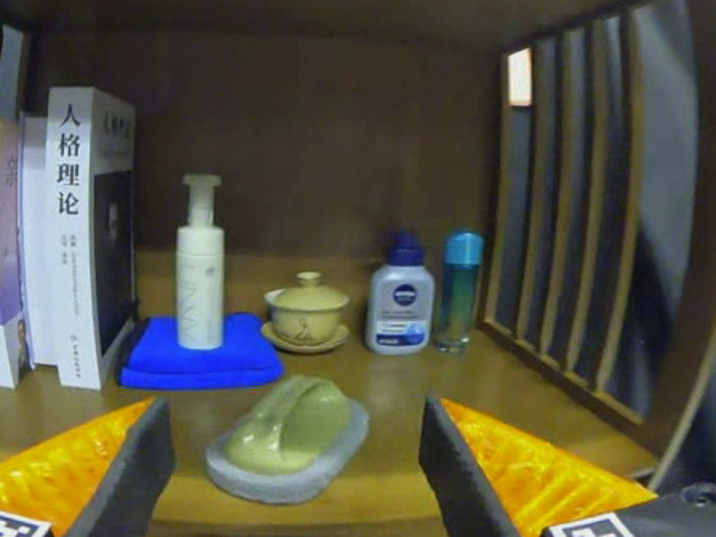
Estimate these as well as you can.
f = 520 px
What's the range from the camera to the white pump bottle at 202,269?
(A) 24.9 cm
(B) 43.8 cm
B
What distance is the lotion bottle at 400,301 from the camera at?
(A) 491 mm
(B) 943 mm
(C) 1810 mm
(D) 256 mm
A
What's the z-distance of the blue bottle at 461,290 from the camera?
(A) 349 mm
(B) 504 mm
B
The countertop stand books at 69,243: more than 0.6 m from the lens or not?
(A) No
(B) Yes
A
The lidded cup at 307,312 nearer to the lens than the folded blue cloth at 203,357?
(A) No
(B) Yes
A
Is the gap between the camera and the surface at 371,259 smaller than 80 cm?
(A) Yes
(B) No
A
